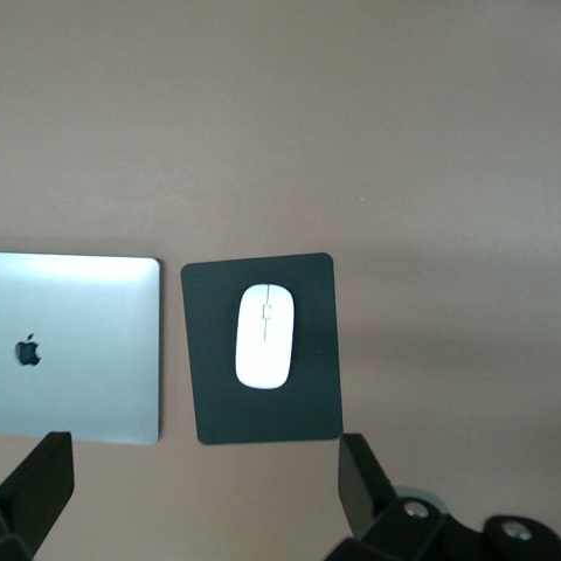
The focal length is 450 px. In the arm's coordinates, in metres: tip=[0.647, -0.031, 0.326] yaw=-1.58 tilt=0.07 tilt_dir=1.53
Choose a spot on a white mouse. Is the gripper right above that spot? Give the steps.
White mouse: at (268, 309)
Going straight down, the gripper lands at: (246, 317)
Gap right in the picture ≈ 0.023 m
Gap up in the picture ≈ 0.009 m
Picture right, in the arm's axes = (cos(yaw), sin(yaw)) = (cos(-1.58), sin(-1.58)) = (-0.009, -1.000)
Picture up, in the arm's axes = (-sin(yaw), cos(yaw)) = (1.000, -0.009)
Move = gap right · picture right + gap up · picture up = 0.023 · (-0.009, -1.000) + 0.009 · (1.000, -0.009) = (0.009, -0.023) m
Goal = tip + move = (0.647, -0.031) + (0.009, -0.023) = (0.656, -0.054) m
Distance to move = √(0.009² + (-0.023)²) = 0.025 m
Lined up (within 0.02 m)? 0.025 ≥ 0.02, so no
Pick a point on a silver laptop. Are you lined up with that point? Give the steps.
Silver laptop: at (23, 344)
Going straight down, the gripper lands at: (246, 317)
Gap right in the picture ≈ -0.252 m
Gap up in the picture ≈ -0.027 m
Picture right, in the arm's axes = (cos(yaw), sin(yaw)) = (cos(-1.58), sin(-1.58)) = (-0.009, -1.000)
Picture up, in the arm's axes = (-sin(yaw), cos(yaw)) = (1.000, -0.009)
Move = gap right · picture right + gap up · picture up = -0.252 · (-0.009, -1.000) + (-0.027) · (1.000, -0.009) = (-0.025, 0.252) m
Goal = tip + move = (0.647, -0.031) + (-0.025, 0.252) = (0.622, 0.221) m
Distance to move = √((-0.025)² + 0.252²) = 0.253 m
Lined up (within 0.02 m)? 0.253 ≥ 0.02, so no
